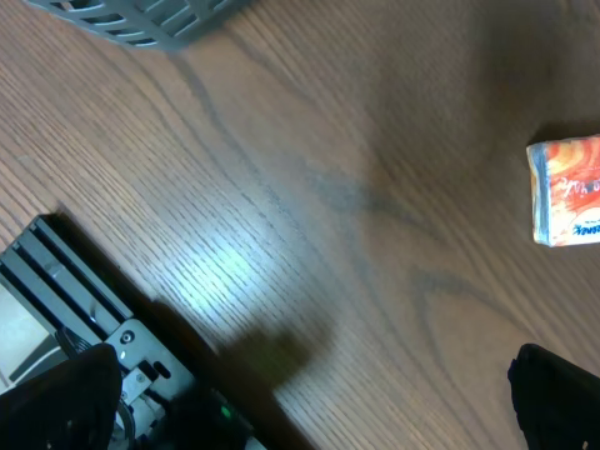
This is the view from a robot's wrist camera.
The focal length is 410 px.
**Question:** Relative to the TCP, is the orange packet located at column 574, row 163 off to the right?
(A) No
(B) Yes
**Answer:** B

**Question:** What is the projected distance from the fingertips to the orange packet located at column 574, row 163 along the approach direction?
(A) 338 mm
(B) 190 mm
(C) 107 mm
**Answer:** B

